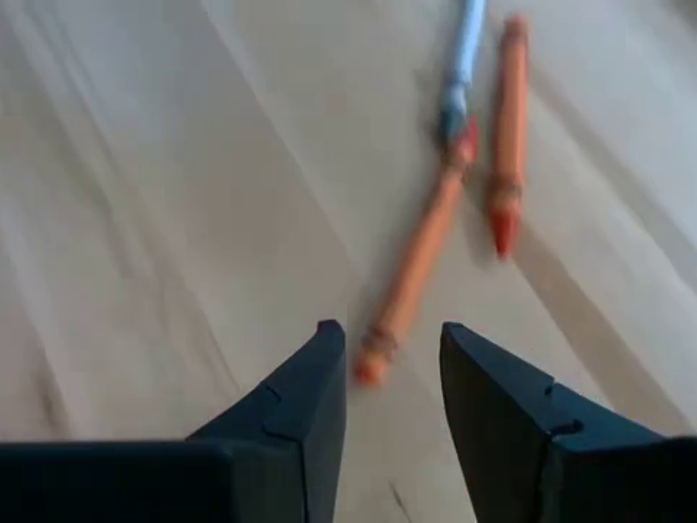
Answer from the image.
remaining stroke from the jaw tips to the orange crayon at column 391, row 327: 21 millimeters
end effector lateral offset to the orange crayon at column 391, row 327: left by 1 millimeter
